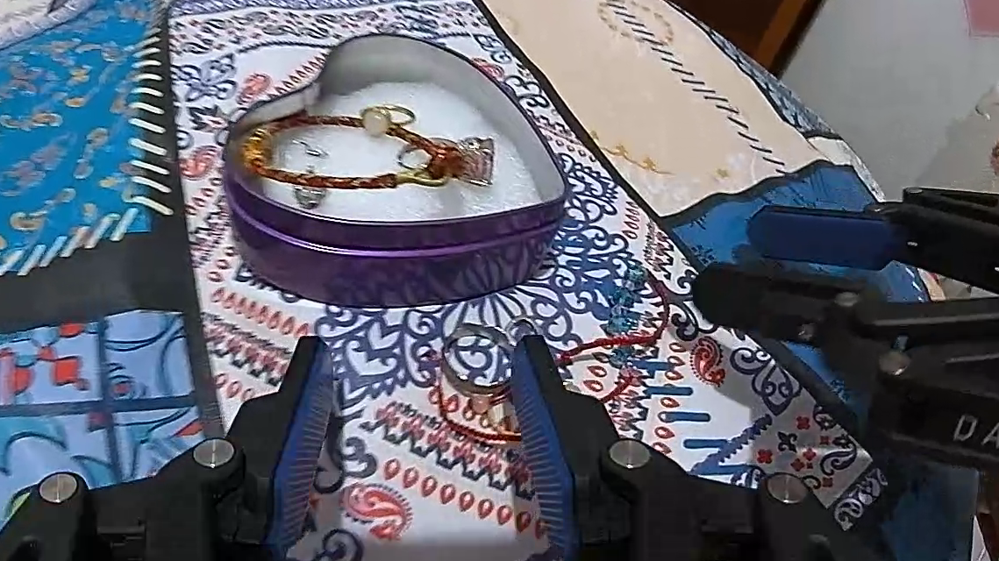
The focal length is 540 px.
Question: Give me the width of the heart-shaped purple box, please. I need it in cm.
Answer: Around 9.7 centimetres

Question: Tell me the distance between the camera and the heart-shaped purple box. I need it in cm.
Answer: Around 14.1 centimetres

